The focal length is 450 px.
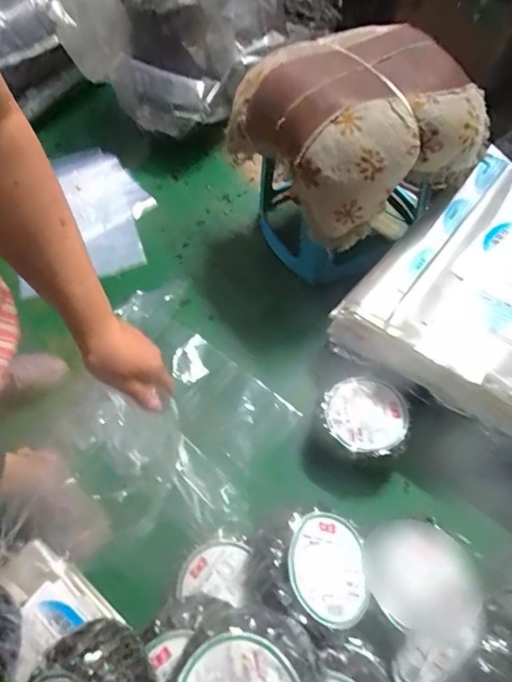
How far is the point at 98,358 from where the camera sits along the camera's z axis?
42.2cm

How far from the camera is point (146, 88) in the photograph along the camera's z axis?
1.261 m

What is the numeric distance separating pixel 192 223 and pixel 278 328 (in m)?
0.414

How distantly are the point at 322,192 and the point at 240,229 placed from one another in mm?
436

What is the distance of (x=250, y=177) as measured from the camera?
1326mm

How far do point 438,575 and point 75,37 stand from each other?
1.517m

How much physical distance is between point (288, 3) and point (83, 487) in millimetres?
1608

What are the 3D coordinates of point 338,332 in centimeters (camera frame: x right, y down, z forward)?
(17.3, -1.7, 94.3)

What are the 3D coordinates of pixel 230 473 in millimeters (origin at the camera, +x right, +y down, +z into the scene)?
(-51, 263, 890)

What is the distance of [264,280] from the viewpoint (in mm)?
1173

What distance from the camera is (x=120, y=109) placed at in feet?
4.317

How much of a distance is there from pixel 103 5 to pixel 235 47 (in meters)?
0.363

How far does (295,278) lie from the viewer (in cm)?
114.3

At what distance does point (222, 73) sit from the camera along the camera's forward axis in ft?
4.216

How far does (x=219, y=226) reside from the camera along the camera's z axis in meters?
1.264

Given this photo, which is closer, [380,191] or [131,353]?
[131,353]

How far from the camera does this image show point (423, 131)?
0.820m

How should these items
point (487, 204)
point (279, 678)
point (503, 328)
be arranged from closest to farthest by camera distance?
point (279, 678) → point (503, 328) → point (487, 204)

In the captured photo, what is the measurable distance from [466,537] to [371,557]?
20.6 cm

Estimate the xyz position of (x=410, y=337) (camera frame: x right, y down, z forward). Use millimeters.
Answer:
(276, -7, 799)

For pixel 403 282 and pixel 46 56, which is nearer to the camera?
pixel 403 282

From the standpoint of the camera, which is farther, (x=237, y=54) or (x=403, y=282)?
(x=237, y=54)

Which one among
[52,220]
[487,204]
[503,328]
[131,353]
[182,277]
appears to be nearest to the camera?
[52,220]
